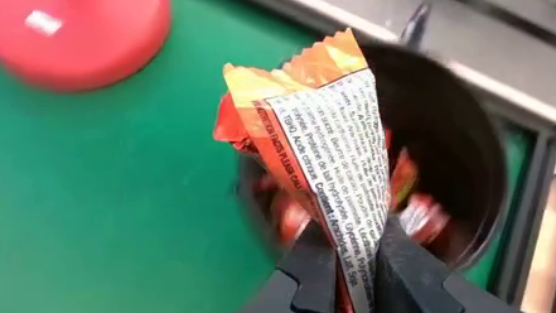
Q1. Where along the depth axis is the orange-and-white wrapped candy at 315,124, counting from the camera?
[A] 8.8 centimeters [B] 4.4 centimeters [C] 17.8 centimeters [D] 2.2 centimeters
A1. [A]

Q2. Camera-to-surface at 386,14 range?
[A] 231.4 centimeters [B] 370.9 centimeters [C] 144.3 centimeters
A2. [C]

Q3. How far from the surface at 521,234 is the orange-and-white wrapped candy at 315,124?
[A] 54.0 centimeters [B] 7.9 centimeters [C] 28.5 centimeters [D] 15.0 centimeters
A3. [C]

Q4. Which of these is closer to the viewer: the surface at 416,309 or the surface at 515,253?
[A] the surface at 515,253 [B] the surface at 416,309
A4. [B]

